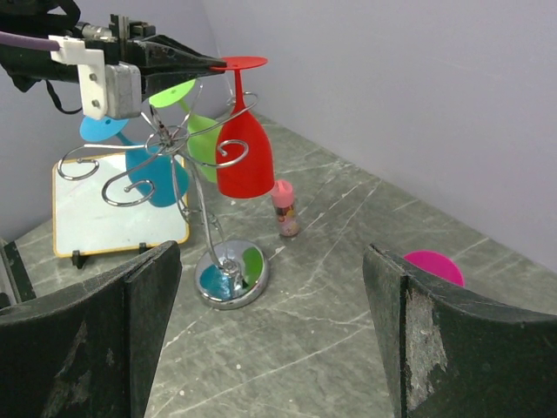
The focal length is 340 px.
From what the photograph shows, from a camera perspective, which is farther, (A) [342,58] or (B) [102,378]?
(A) [342,58]

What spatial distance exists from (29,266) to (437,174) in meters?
0.884

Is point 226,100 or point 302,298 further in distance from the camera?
point 226,100

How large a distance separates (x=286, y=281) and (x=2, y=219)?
2.316 ft

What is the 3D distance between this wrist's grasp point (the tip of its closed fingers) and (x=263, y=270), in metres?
0.501

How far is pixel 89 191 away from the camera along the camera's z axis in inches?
28.94

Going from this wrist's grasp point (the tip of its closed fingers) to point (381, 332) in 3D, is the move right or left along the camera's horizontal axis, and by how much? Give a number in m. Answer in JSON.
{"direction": "right", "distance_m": 0.038}

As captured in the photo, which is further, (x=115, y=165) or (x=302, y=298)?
(x=115, y=165)

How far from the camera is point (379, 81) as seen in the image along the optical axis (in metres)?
0.621

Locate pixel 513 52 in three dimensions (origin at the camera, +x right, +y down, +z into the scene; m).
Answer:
(0.290, -0.196, 0.431)

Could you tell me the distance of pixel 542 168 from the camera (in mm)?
486

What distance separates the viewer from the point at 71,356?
0.070 m

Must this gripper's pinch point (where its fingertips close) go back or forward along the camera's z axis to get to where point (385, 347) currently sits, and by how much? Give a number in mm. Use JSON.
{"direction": "back", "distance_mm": 30}

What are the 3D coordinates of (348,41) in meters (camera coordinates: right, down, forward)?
(0.115, -0.300, 0.618)

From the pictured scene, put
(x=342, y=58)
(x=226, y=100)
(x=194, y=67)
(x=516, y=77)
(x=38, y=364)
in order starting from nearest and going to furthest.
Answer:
(x=38, y=364), (x=194, y=67), (x=516, y=77), (x=342, y=58), (x=226, y=100)

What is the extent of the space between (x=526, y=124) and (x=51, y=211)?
3.362 feet

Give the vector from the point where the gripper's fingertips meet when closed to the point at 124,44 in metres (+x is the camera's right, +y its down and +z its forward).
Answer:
(-0.139, -0.161, 0.152)

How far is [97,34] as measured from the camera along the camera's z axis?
31.4 cm

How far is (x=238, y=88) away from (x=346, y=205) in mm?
396

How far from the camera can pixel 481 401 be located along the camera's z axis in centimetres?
6.9

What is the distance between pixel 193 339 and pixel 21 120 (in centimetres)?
60.6

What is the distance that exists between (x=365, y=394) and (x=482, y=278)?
0.929 ft

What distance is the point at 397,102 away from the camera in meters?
0.618

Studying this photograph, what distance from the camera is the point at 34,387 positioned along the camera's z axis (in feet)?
0.205

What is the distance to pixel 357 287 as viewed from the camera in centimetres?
60.5

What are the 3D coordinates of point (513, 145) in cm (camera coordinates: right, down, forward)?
(33.8, -9.0, 50.2)

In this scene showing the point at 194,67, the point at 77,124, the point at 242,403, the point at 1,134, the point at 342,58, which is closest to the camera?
the point at 194,67
